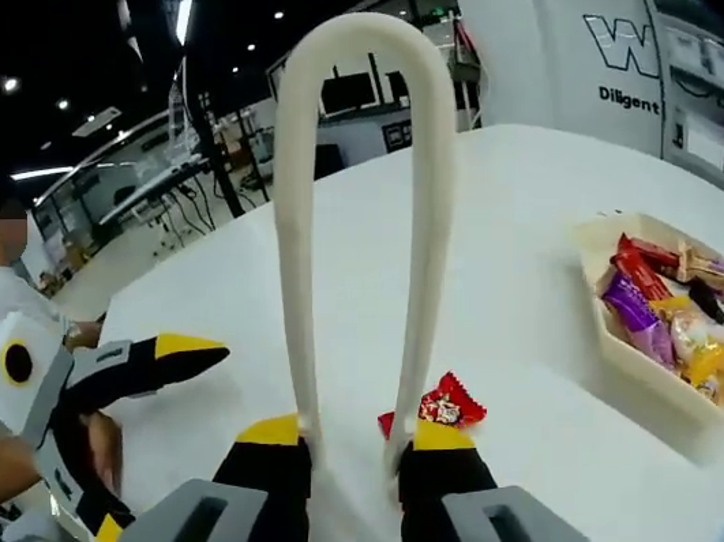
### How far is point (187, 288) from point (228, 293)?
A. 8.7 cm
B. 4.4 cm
A

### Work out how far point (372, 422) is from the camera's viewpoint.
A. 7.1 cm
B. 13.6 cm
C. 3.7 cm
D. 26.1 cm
B

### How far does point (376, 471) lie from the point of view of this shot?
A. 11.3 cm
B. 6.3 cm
A

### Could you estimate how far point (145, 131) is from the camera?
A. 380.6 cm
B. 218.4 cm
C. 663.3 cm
A

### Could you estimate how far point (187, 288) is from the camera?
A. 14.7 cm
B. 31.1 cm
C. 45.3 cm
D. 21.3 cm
B

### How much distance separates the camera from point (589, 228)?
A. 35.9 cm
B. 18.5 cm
B

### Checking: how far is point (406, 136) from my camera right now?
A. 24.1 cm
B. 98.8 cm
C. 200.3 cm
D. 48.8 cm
C

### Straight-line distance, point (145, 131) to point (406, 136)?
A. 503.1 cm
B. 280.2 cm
A

